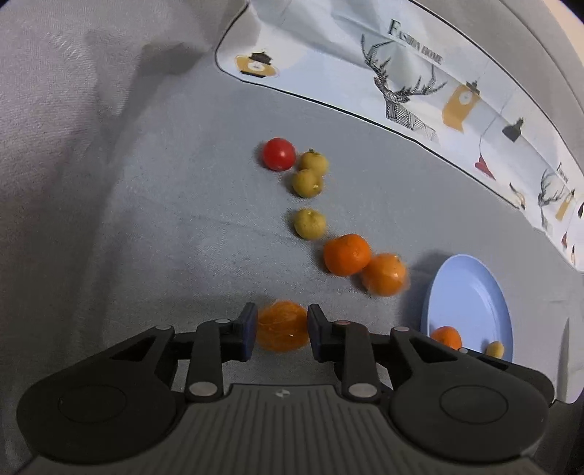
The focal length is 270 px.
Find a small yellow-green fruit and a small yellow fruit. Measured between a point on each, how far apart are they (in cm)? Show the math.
Small yellow-green fruit: at (313, 160), depth ≈ 25.0 cm
Small yellow fruit: at (309, 221), depth ≈ 22.0 cm
Gap in the image plane ≈ 6.2 cm
Depth gap = 25.0 - 22.0 = 3.0 cm
Total distance = √(gap in the image plane² + depth gap²) = √(6.2² + 3.0²) = 6.9 cm
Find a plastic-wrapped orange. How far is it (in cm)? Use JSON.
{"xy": [283, 330], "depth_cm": 14.0}
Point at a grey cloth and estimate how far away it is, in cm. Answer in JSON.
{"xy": [142, 213], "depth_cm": 18.7}
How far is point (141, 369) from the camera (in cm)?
6.2
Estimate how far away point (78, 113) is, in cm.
8.6
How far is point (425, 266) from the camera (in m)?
0.279
